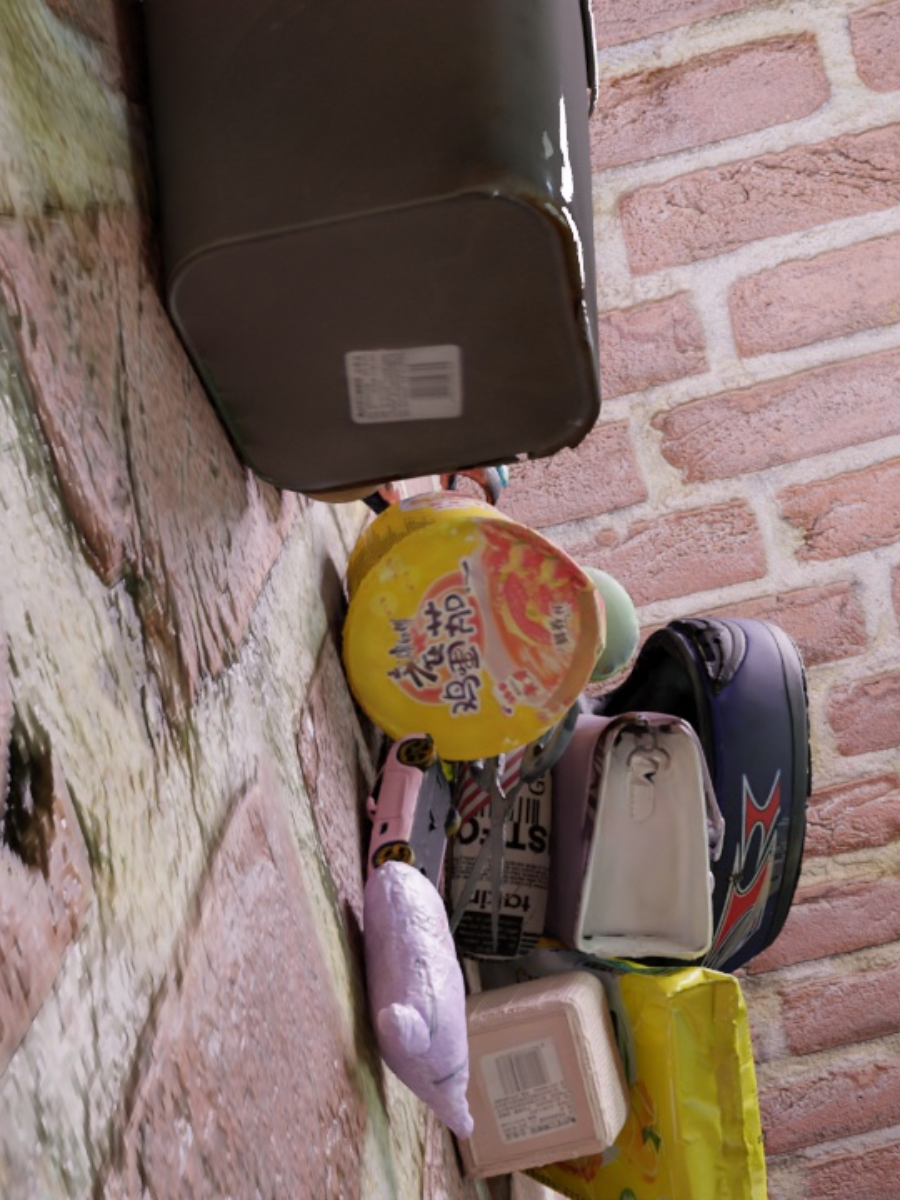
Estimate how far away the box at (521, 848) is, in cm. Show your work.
Edges: (509, 752), (500, 960)
Actual span ≈ 13.1 cm
Span in pixels = √((509 - 500)² + (960 - 752)²) = 208 px
Focal length ≈ 1530 px
Depth = focal length · actual span / span in pixels = 1530 · 13.1 / 208 = 96.4 cm
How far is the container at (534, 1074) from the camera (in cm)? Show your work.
Edges: (544, 977), (544, 1166)
Actual span ≈ 10.1 cm
Span in pixels = 1166 - 977 = 189 px
Depth = focal length · actual span / span in pixels = 1530 · 10.1 / 189 = 81.8 cm
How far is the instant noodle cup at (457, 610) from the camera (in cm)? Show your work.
Edges: (472, 498), (472, 761)
Actual span ≈ 14.7 cm
Span in pixels = 761 - 498 = 263 px
Depth = focal length · actual span / span in pixels = 1530 · 14.7 / 263 = 85.5 cm
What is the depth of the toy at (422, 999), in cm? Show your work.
Edges: (414, 866), (437, 1117)
Actual span ≈ 10.3 cm
Span in pixels = √((437 - 414)² + (1117 - 866)²) = 252 px
Depth = focal length · actual span / span in pixels = 1530 · 10.3 / 252 = 62.5 cm
